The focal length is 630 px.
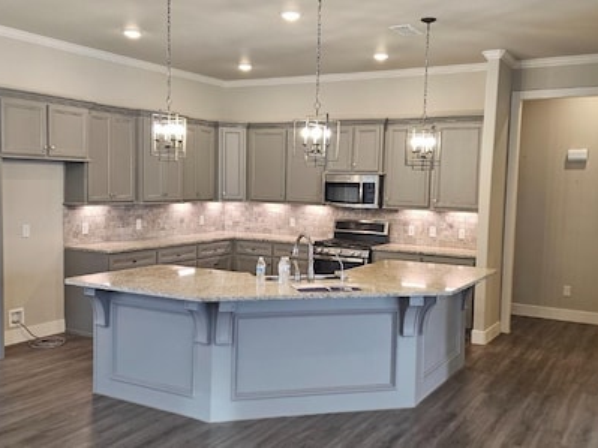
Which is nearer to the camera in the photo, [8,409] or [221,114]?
[8,409]

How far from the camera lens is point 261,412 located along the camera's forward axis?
14.0ft

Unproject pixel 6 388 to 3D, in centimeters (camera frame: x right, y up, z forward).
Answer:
(-224, -126, 483)

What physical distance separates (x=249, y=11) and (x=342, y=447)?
3342 millimetres

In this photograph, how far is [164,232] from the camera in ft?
25.7

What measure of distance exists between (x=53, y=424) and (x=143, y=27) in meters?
3.45

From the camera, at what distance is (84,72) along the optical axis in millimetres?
6703

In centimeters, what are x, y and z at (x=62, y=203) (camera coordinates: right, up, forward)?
(-244, 22, 648)

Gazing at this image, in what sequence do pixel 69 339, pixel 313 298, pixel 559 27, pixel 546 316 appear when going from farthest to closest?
pixel 546 316, pixel 69 339, pixel 559 27, pixel 313 298

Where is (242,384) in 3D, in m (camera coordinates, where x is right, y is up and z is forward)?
(-0.38, -1.08, 4.23)

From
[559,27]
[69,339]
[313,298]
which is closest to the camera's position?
[313,298]

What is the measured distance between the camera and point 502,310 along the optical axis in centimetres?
698

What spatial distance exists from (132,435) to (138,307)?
868 millimetres

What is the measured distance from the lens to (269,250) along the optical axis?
7753 mm

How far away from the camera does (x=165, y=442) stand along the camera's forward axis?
12.7 feet

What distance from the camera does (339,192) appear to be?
755 centimetres

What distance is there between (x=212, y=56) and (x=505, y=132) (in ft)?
10.8

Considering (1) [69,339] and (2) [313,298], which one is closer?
(2) [313,298]

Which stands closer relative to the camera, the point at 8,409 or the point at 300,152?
the point at 8,409

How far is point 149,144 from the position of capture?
708 centimetres

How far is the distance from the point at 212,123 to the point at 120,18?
9.13 feet

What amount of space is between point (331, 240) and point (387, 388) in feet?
10.8

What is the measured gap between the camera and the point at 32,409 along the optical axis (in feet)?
14.5
